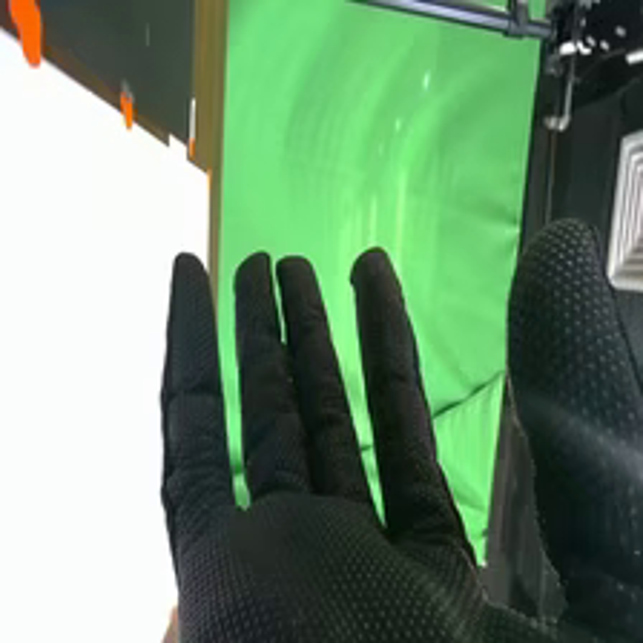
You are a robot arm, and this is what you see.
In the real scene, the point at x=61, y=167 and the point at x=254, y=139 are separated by 1007 millimetres, point to point.
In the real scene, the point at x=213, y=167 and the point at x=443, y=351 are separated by 951 millimetres, point to point.
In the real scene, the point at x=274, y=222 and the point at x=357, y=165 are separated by 317 millimetres, point to point.
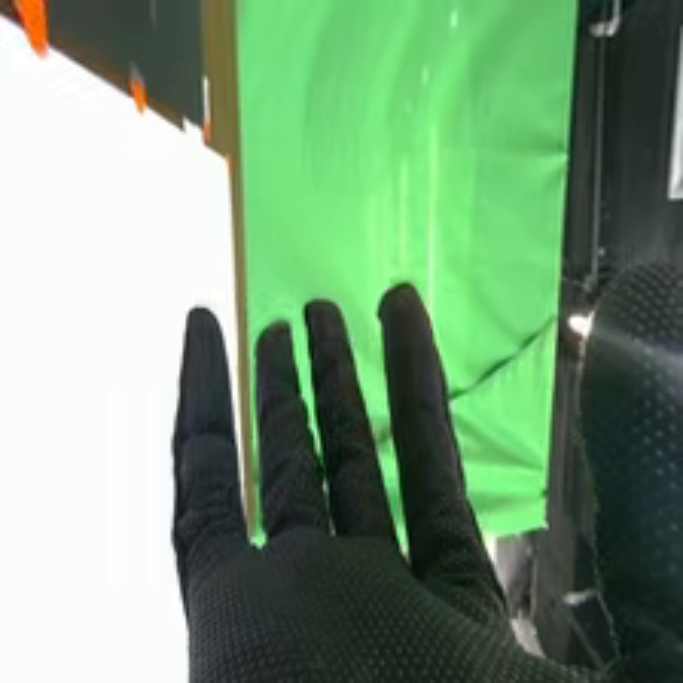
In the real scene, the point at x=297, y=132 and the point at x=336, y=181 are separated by 157 millimetres, point to point.
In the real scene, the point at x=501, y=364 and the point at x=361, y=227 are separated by 534 millimetres, point to point.
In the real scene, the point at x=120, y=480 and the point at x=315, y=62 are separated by 1059 millimetres, point to point.
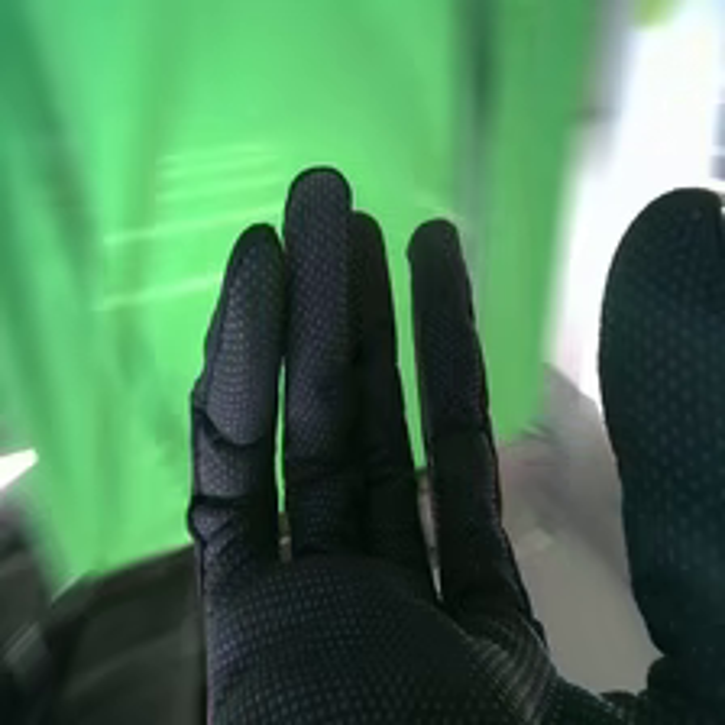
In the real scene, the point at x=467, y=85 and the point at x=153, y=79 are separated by 896 millimetres, point to point.
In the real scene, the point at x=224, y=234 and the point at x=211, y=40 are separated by 272 millimetres, point to point.
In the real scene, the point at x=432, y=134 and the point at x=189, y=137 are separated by 705 millimetres, point to point.
